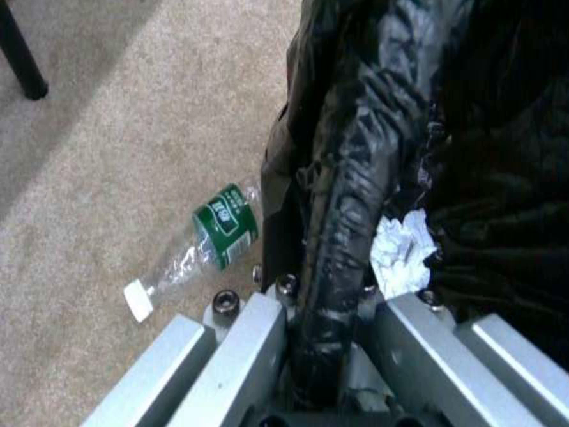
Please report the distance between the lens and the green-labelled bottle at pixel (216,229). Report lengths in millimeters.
337mm
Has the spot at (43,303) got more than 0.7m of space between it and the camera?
No
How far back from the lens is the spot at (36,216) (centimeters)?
34.1cm
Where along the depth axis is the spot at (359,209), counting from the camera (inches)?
3.4in
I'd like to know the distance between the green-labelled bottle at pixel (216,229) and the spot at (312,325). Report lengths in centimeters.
25.9cm
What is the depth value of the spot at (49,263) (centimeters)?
33.0cm
